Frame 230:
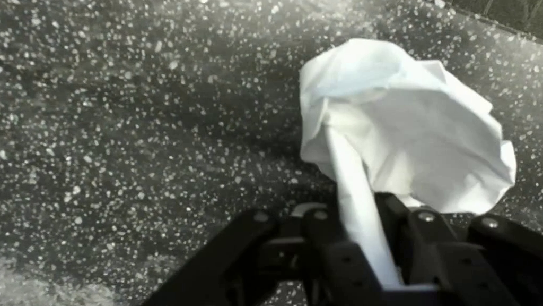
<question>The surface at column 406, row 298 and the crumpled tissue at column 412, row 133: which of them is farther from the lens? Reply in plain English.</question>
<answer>Probably the crumpled tissue at column 412, row 133.</answer>
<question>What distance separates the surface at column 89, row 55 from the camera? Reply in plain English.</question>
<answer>About 181 mm.</answer>
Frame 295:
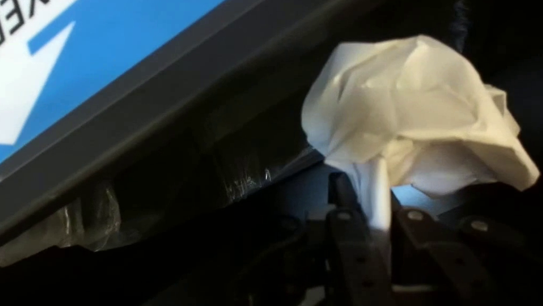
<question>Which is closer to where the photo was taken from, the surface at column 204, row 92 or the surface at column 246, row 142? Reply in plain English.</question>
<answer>The nearer one is the surface at column 204, row 92.</answer>
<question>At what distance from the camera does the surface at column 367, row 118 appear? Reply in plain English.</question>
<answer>It's roughly 145 mm from the lens.</answer>
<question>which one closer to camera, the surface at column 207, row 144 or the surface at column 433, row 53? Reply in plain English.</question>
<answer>It looks like the surface at column 433, row 53 is nearer.</answer>
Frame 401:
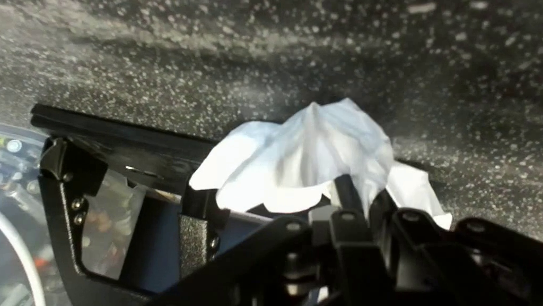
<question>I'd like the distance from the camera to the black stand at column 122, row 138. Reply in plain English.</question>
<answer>256 mm, roughly.</answer>
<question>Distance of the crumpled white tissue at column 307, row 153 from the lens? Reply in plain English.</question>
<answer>I'd estimate 160 mm.</answer>
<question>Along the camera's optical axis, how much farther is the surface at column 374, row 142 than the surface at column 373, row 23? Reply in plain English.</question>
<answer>52 mm behind.</answer>
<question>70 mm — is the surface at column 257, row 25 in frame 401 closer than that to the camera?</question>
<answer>No.</answer>
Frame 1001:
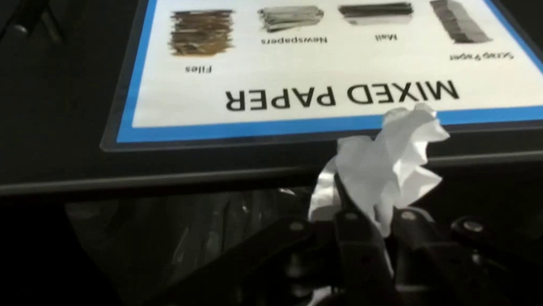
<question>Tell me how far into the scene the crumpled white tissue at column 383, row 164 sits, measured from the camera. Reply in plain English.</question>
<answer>143 mm.</answer>
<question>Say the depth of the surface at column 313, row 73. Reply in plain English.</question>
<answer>254 mm from the camera.</answer>
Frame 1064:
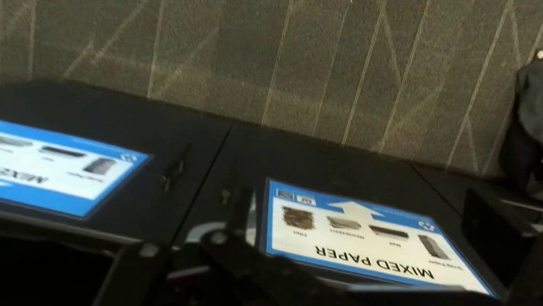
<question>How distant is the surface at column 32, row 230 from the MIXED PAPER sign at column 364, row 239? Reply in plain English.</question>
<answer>They're about 385 mm apart.</answer>
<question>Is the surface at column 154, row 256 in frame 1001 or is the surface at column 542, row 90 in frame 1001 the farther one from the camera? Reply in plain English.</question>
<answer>The surface at column 154, row 256 in frame 1001 is further.</answer>
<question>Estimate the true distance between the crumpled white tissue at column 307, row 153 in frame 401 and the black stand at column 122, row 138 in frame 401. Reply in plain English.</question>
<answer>About 147 mm.</answer>
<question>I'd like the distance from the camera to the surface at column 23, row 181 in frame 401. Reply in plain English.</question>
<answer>It's roughly 360 mm from the lens.</answer>
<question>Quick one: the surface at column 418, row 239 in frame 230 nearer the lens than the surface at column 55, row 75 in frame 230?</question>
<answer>Yes.</answer>
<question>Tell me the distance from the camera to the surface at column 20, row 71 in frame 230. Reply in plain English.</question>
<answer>187 mm.</answer>
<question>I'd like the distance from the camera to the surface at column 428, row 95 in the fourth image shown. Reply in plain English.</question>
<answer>242 mm, roughly.</answer>
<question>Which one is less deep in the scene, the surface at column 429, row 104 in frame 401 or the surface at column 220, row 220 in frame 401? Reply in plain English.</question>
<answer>The surface at column 429, row 104 in frame 401 is the nearer one.</answer>
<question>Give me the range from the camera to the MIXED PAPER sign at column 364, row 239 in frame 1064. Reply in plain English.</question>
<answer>518 mm.</answer>
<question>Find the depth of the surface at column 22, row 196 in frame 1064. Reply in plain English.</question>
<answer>Roughly 427 mm from the viewpoint.</answer>
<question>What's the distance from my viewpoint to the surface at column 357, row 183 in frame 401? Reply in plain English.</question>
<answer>Maybe 154 mm.</answer>
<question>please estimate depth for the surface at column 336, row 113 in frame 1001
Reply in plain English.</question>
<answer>The surface at column 336, row 113 in frame 1001 sits about 231 mm away.</answer>
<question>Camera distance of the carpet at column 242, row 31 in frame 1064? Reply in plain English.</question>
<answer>It's about 993 mm away.</answer>
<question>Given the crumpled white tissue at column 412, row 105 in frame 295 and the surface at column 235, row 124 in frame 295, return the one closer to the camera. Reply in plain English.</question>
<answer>The crumpled white tissue at column 412, row 105 in frame 295 is closer.</answer>
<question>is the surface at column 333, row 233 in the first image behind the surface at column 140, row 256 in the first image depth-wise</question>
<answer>No.</answer>
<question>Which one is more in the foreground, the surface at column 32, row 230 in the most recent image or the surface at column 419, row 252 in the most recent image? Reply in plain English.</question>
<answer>It's the surface at column 32, row 230 in the most recent image.</answer>
